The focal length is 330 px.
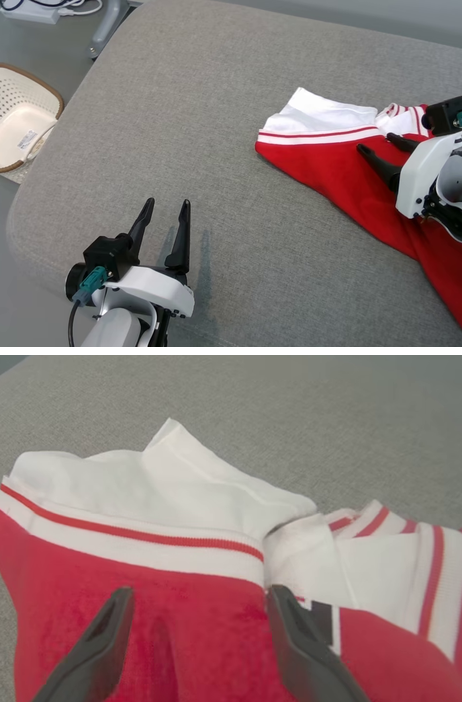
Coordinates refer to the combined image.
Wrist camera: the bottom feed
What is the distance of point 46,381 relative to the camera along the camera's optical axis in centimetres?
32.6

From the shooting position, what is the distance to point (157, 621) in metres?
0.11

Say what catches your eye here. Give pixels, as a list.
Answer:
- garment (196, 673)

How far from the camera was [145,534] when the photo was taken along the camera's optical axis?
127 millimetres

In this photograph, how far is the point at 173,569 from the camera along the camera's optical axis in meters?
0.12

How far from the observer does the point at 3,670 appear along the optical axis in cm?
14.4

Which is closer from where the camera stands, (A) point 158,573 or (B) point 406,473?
(A) point 158,573

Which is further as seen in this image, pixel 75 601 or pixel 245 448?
pixel 245 448

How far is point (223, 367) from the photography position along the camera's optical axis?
0.28m

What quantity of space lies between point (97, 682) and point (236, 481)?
12.7 cm

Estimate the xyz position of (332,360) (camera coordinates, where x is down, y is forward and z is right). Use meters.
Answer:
(-0.124, 0.267, 0.074)

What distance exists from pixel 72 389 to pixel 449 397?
0.951ft

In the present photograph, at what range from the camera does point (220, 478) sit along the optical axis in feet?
0.58

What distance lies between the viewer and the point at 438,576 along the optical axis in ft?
0.42

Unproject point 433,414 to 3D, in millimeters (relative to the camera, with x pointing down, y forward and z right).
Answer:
(-64, 209, 115)

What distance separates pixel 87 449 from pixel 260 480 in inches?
5.25

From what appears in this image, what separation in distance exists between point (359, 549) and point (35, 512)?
14.2 cm

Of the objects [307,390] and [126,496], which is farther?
[307,390]
